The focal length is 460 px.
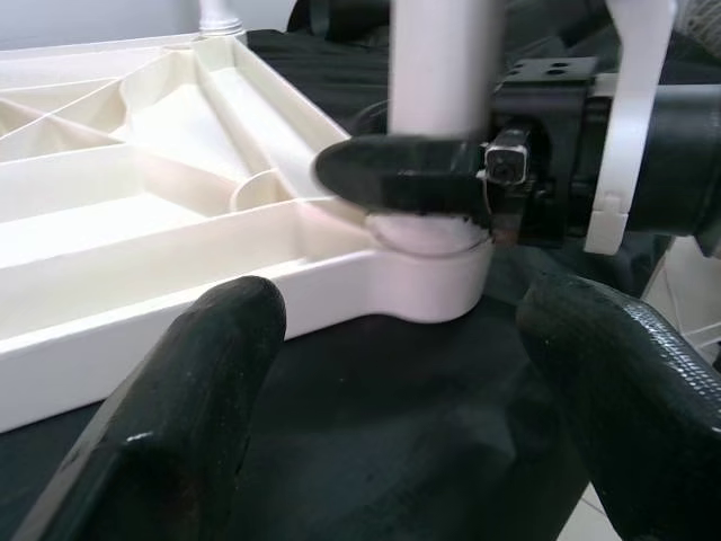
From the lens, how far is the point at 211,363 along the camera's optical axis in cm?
6.5

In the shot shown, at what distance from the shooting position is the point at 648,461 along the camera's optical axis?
0.062m

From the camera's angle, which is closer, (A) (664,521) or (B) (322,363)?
(A) (664,521)

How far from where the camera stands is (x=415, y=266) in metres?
0.179

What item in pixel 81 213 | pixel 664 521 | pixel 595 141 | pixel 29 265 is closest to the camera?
pixel 664 521

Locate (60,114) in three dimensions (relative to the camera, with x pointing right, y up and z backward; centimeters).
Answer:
(-20.2, 10.4, -29.7)

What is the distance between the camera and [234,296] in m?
0.084

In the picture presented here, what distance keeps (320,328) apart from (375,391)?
4.1cm

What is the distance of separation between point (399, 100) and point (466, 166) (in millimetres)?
37

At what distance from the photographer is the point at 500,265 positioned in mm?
228

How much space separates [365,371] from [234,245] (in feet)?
0.249

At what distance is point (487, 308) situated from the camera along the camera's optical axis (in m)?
0.207

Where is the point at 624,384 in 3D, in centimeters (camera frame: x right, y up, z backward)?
(3.7, -1.6, -6.5)

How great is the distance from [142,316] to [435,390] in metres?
0.107

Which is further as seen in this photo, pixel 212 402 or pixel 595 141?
pixel 595 141

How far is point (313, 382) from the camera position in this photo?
17.7 centimetres

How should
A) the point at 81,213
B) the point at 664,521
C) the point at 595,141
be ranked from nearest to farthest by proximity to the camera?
the point at 664,521 → the point at 595,141 → the point at 81,213

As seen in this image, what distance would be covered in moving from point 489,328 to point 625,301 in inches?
4.91

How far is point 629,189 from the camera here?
130 mm

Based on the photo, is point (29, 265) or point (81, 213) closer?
point (29, 265)

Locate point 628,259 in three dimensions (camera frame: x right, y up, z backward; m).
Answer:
(0.129, 0.006, -0.226)

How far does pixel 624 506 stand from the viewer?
6.9 centimetres

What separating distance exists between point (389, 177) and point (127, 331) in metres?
0.102
